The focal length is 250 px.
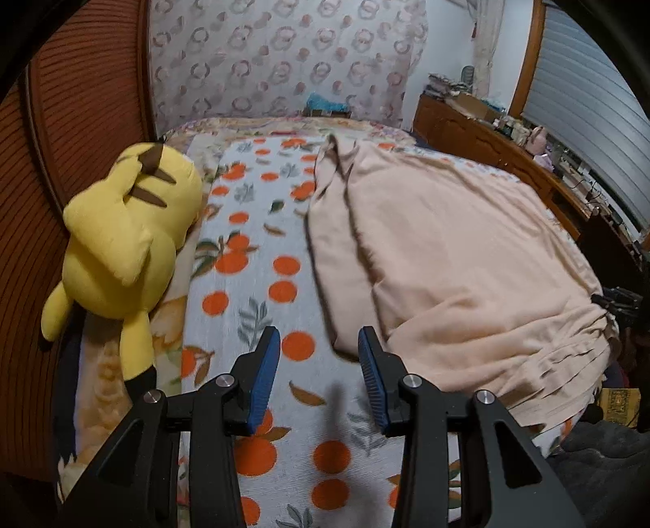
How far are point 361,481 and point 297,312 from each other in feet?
0.394

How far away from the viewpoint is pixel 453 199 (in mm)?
288

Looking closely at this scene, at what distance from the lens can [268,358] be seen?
10.0 cm

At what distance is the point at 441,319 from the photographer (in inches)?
6.15

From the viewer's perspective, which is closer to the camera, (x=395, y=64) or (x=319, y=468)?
(x=319, y=468)

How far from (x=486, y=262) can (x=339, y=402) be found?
0.201 m

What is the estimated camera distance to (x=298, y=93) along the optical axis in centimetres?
165.1

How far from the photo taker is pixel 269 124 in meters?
1.124

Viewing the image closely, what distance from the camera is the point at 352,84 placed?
1.652 metres

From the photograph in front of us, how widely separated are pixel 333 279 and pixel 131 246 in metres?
0.311

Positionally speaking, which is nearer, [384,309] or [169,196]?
[384,309]

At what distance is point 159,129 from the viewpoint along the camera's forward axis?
1.536 m

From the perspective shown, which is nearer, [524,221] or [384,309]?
[384,309]

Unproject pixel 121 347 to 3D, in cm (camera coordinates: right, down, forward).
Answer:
(-32.3, 12.2, 30.3)

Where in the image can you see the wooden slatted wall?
(81, 106)

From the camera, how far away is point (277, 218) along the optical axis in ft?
0.755

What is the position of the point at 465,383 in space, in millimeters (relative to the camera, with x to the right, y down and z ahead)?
(95, 71, 131)

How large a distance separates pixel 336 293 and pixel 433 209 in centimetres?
16.6
